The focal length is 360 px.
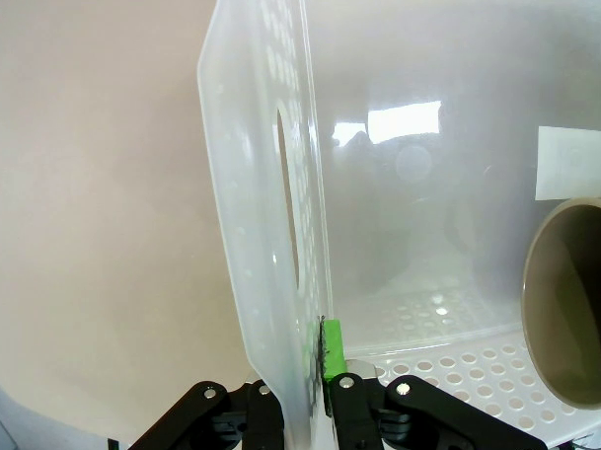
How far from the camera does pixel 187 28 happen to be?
15.1 cm

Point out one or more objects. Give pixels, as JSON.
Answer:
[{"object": "cut-out handle", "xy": [289, 212]}]

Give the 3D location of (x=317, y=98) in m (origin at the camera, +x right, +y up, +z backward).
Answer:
(0.008, 0.058, -0.157)

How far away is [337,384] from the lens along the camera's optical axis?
0.097 metres

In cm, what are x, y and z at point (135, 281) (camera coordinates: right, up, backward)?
(-10.3, -3.5, -20.6)

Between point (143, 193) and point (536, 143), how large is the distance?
0.210 meters

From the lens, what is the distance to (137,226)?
192 millimetres

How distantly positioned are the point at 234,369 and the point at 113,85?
0.615ft

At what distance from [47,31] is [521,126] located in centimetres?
27.3

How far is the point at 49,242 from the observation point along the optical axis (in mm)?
207

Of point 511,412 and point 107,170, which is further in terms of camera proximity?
point 107,170

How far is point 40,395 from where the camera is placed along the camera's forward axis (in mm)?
284

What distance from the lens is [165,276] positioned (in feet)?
0.659

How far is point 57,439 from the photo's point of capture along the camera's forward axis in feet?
1.049

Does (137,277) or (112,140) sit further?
(137,277)

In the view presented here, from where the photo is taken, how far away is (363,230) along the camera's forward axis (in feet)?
0.584

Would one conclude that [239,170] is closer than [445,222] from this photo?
Yes

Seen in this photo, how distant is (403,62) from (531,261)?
117 mm
